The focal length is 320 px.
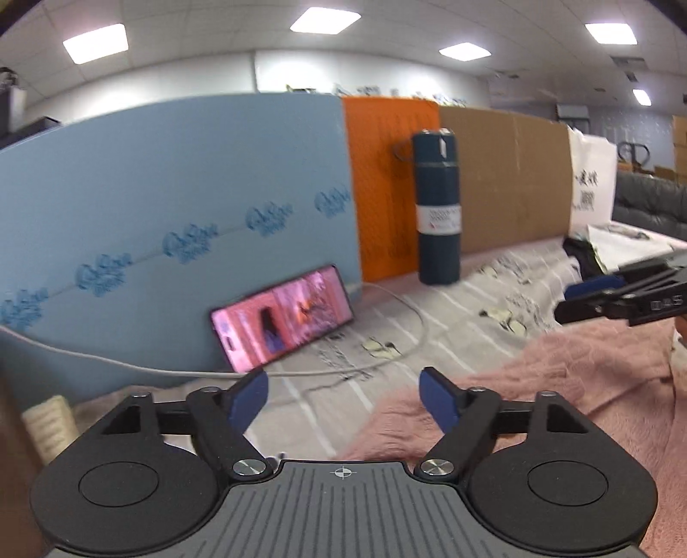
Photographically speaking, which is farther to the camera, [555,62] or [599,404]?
[555,62]

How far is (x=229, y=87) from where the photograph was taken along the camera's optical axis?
321.8 cm

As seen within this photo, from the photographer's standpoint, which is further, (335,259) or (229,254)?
(335,259)

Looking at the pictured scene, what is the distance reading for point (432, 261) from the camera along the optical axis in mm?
456

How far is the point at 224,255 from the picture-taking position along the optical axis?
0.984 feet

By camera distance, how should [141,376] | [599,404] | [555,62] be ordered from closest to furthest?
[599,404] < [141,376] < [555,62]

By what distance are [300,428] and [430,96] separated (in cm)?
581.3

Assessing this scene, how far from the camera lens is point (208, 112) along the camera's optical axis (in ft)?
0.819

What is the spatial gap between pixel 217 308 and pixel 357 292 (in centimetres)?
19.1

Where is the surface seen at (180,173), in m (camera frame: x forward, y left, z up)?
(0.251, 0.150, 0.113)

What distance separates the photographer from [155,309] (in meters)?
0.262

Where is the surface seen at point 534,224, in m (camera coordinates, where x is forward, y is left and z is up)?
(0.616, -0.426, 0.163)

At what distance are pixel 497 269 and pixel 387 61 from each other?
513.0 centimetres

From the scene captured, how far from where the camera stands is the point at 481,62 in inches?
154.96

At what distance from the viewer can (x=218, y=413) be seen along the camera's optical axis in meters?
0.083

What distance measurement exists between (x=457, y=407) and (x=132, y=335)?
28.1 cm

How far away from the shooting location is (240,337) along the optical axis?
0.310m

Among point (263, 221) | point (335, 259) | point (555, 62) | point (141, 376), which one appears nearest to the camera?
point (141, 376)

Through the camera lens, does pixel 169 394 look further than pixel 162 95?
No

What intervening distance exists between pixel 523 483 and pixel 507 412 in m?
0.038

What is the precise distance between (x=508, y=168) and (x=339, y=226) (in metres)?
0.405

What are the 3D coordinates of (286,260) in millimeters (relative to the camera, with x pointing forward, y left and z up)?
(350, 64, 40)

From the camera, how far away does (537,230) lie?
626mm
